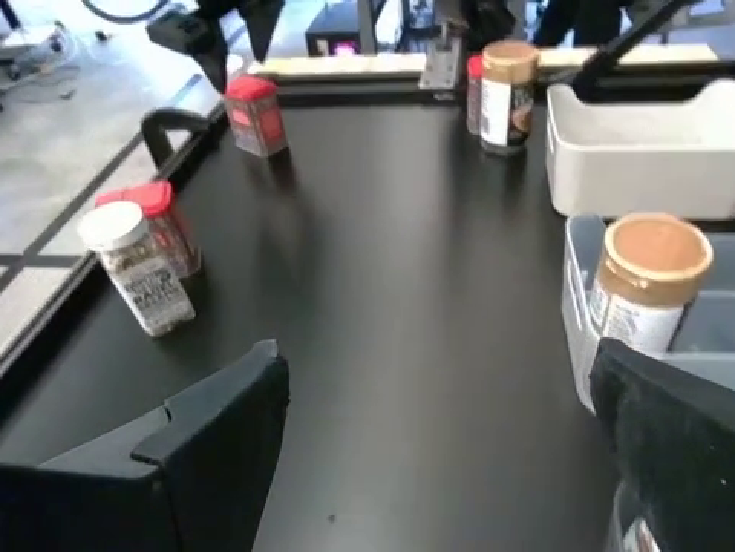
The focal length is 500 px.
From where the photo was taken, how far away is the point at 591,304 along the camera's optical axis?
0.311 metres

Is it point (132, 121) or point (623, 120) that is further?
point (132, 121)

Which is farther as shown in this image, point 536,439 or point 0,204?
point 0,204

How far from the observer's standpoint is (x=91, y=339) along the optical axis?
1.520 ft

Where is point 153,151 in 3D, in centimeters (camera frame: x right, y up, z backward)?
(-31.1, 18.2, -74.0)

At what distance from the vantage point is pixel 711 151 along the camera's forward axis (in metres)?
0.419

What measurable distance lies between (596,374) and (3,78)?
4.797 m

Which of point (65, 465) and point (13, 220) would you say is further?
point (13, 220)

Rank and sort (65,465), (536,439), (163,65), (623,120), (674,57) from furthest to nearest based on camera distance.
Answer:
(163,65) → (674,57) → (623,120) → (536,439) → (65,465)

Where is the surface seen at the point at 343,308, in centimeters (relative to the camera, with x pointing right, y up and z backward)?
(-2.1, -3.0, -45.0)

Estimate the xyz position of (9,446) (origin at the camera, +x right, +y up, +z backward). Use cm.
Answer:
(-27.3, -13.1, -38.9)

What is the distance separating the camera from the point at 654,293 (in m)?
0.272

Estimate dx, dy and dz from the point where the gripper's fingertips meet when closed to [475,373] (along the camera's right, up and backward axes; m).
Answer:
(0.068, -0.055, -0.273)

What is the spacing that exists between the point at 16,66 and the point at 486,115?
4.337 m

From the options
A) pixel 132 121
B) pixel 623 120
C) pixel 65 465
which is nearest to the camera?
pixel 65 465

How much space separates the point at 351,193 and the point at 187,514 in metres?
0.532

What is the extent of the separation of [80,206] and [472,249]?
7.944ft

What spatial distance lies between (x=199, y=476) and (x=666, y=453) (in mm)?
72

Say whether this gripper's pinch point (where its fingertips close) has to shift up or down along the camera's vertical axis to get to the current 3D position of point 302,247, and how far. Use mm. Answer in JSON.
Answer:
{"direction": "up", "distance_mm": 49}

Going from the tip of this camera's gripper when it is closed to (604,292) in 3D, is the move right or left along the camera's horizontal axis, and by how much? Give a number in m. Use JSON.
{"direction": "right", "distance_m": 0.129}

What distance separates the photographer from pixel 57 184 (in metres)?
2.600

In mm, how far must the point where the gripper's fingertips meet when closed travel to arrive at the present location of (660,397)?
44

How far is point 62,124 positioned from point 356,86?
3.090 meters

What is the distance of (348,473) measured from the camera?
337mm

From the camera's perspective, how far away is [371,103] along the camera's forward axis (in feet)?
2.462

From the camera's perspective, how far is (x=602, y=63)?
2.234 ft

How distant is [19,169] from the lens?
2789 millimetres
